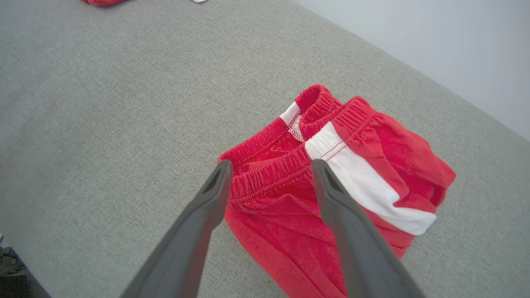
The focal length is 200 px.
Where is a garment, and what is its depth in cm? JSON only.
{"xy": [394, 177], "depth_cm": 12.7}
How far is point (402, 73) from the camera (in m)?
0.28
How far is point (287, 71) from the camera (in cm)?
24.6
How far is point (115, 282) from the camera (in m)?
0.16
